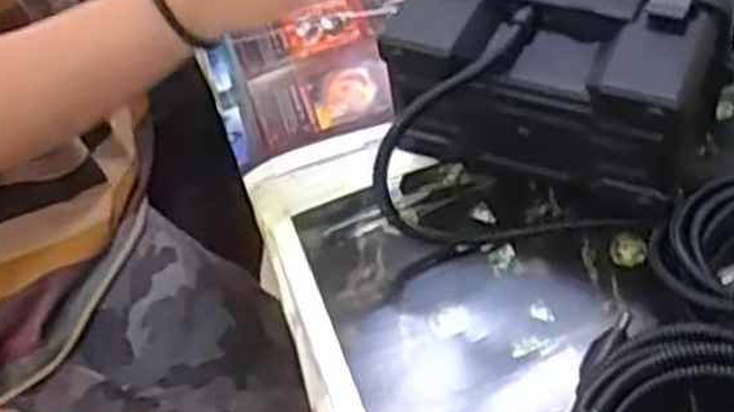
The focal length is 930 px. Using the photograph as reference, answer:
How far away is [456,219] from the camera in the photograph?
0.506 m

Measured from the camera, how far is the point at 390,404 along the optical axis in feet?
1.431

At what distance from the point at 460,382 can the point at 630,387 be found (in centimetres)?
8.6

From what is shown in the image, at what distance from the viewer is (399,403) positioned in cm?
43.6

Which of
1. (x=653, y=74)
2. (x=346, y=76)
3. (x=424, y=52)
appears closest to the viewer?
(x=653, y=74)

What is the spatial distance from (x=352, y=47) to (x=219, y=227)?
457 mm

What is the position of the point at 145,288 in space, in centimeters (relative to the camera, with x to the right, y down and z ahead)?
(-16.5, 6.1, 72.8)

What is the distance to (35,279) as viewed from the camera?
0.710 meters

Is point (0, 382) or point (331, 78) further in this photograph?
point (0, 382)

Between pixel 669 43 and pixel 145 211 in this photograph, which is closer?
pixel 669 43

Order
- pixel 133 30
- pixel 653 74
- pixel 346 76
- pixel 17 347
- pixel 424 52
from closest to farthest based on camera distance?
pixel 653 74, pixel 424 52, pixel 133 30, pixel 346 76, pixel 17 347

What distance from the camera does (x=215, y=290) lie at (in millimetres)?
759

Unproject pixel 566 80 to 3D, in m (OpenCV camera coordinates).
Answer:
(0.099, -0.062, 0.450)

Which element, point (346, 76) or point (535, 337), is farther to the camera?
point (346, 76)

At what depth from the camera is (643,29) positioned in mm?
447

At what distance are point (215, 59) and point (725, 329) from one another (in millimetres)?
371

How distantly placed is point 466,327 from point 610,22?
17.0 centimetres

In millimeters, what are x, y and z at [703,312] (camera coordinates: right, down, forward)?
(151, 48, 408)

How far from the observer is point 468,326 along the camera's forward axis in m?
0.463

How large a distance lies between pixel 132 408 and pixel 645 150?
46.5cm

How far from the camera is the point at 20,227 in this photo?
2.347 feet

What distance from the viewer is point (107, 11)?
52.9 centimetres

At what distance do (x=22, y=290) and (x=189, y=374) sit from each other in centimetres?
13.3
